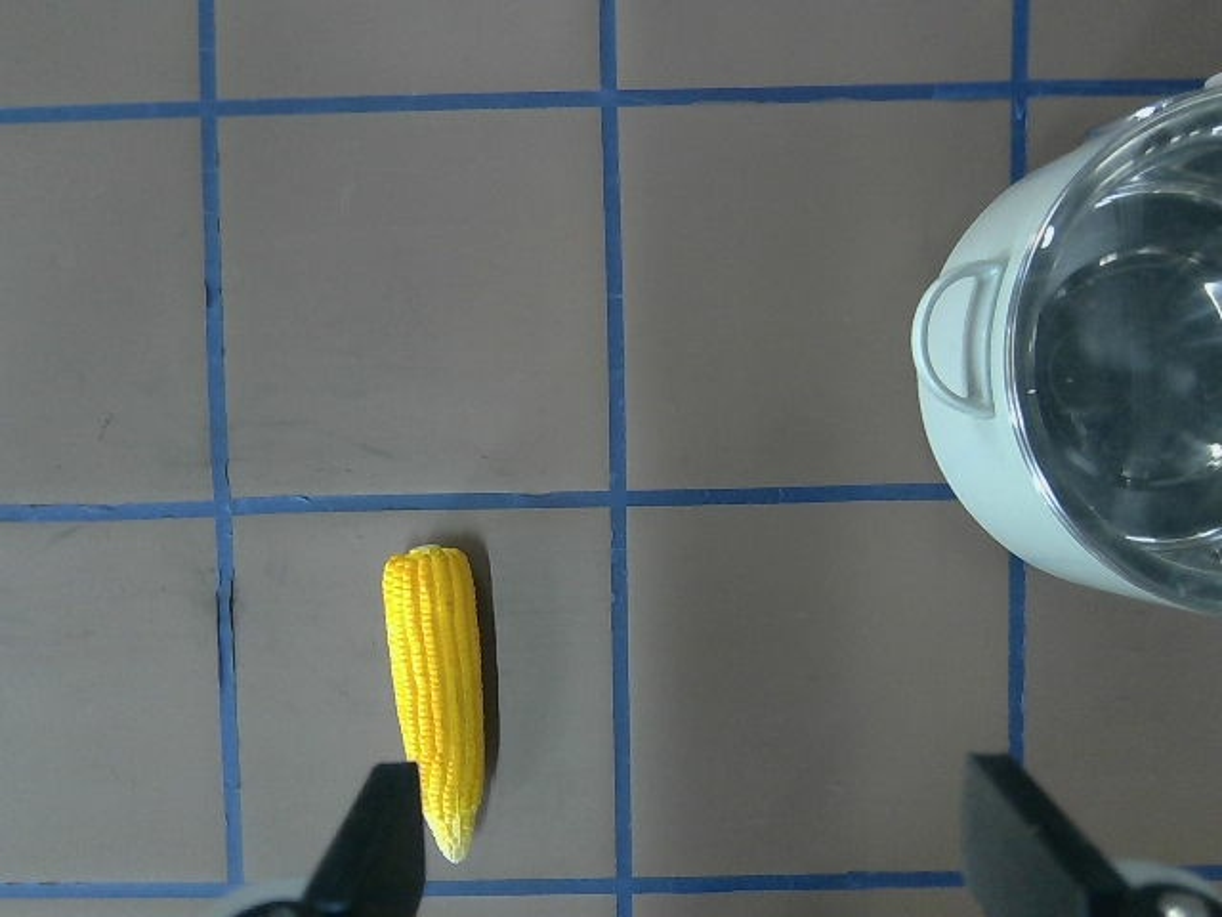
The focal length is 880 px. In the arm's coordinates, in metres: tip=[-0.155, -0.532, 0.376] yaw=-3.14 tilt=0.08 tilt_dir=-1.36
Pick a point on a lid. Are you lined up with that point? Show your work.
Lid: pixel (1114, 383)
Spot straight below the gripper: (648, 540)
Error right in the picture ≈ 0.261 m
Error up in the picture ≈ 0.091 m
Picture right, in the arm's axes = (cos(yaw), sin(yaw)) = (cos(-3.14), sin(-3.14)) = (-1.000, -0.002)
Picture up, in the arm's axes = (-sin(yaw), cos(yaw)) = (0.002, -1.000)
Move = error right × picture right + error up × picture up = 0.261 × (-1.000, -0.002) + 0.091 × (0.002, -1.000) = (-0.261, -0.092) m
New position = tip + move = (-0.155, -0.532) + (-0.261, -0.092) = (-0.416, -0.624) m
Length of the move = √((-0.261)² + (-0.092)²) = 0.277 m
Lined up (within 0.02 m)? 0.277 ≥ 0.02, so no
